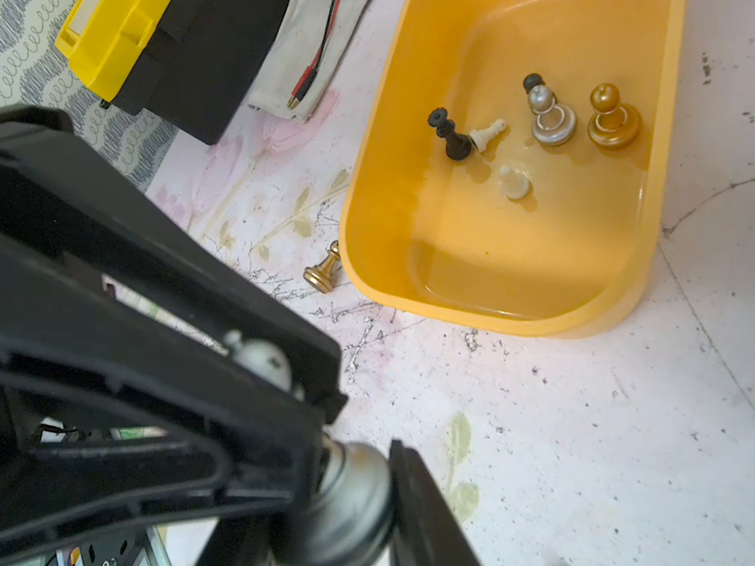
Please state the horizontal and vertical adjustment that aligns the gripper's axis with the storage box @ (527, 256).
Right: 0.116 m; down: 0.050 m.
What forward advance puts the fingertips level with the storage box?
0.167 m.
